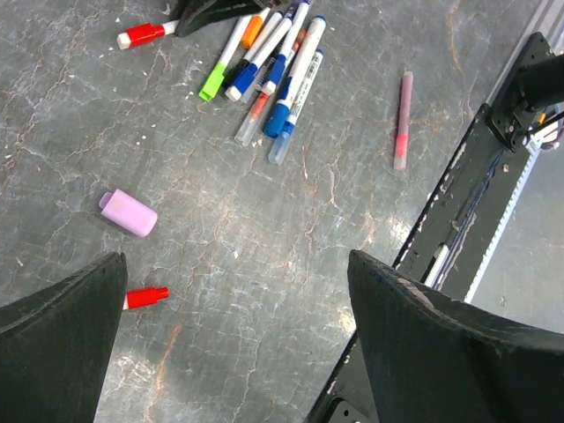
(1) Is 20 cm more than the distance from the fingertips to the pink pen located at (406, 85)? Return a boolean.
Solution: false
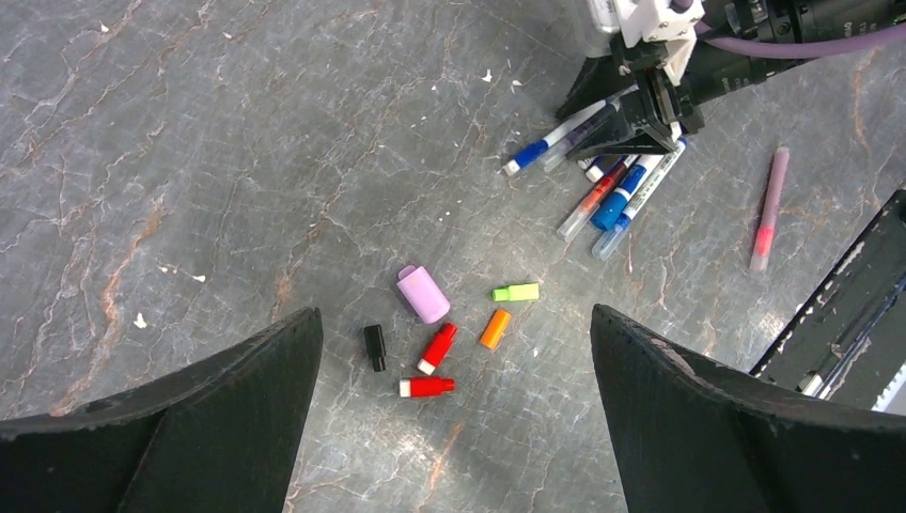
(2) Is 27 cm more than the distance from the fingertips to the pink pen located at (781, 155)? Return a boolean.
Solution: false
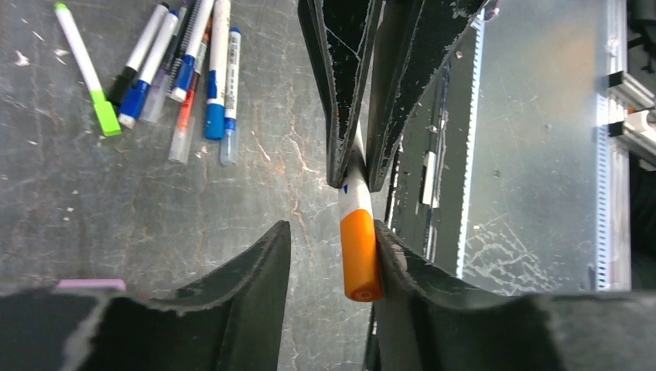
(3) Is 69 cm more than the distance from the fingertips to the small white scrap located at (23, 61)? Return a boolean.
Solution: true
